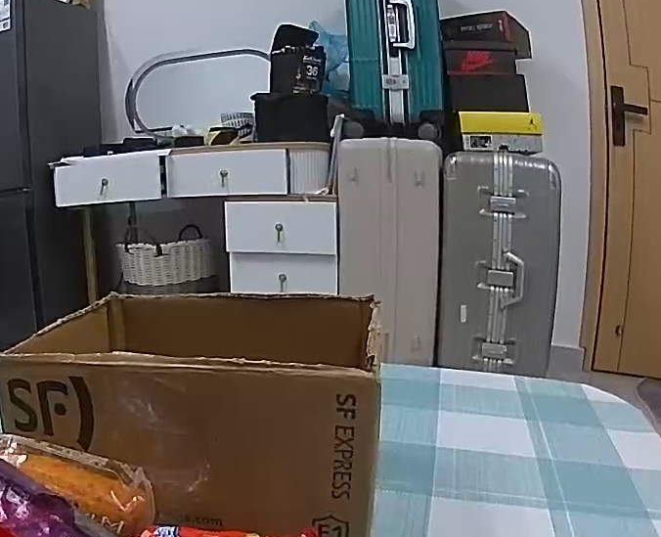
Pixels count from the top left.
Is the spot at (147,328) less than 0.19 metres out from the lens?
nope
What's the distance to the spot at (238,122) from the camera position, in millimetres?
approximately 2493 millimetres
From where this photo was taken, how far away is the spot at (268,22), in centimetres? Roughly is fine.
approximately 274 centimetres
